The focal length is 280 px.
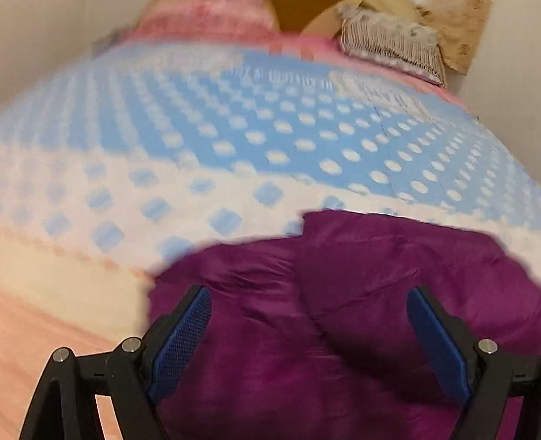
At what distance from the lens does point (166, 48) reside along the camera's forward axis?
74.1 cm

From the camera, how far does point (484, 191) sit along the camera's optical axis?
402 millimetres

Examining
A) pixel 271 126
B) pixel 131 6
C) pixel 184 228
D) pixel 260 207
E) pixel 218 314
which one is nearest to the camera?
pixel 218 314

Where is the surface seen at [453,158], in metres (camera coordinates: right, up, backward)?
(0.372, 0.124, -0.470)

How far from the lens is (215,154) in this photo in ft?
1.130

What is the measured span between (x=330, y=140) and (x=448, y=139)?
1.165 feet

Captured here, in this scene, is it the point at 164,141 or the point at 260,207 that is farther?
the point at 164,141

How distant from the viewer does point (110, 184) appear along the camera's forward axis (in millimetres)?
280

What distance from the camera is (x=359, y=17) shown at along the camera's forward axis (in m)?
1.047

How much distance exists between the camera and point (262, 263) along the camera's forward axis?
0.208 meters

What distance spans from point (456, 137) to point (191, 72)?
2.216 feet

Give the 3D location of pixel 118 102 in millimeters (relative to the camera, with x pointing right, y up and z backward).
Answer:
(-289, 210, -429)

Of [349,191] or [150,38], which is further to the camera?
[150,38]

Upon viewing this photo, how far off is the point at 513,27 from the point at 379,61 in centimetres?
109.1

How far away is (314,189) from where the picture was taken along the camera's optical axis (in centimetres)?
32.4

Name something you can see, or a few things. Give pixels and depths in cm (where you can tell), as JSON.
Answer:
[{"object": "blue-and-white dotted bedspread", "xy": [260, 144], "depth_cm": 37.8}, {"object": "purple quilted puffer jacket", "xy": [350, 306]}, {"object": "curved wooden headboard", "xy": [301, 1], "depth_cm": 111.1}, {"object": "striped grey pillow", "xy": [391, 40], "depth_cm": 102.8}]

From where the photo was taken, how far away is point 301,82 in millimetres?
616

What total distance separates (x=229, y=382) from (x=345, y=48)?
1294 millimetres
